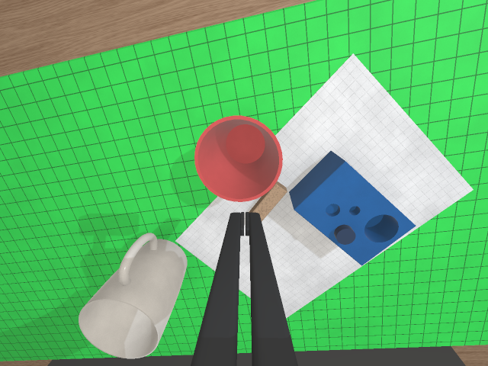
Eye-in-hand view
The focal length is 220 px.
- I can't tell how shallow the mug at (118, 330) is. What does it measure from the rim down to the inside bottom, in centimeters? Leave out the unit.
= 11
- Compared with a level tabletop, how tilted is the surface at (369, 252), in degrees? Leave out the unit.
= 0
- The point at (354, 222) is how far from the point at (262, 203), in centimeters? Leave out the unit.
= 11
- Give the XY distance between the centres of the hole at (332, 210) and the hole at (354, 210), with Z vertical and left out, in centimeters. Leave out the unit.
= 2
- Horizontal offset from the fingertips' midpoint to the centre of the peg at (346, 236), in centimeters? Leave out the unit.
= 12
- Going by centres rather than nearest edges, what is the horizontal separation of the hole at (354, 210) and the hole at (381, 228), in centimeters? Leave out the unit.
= 4
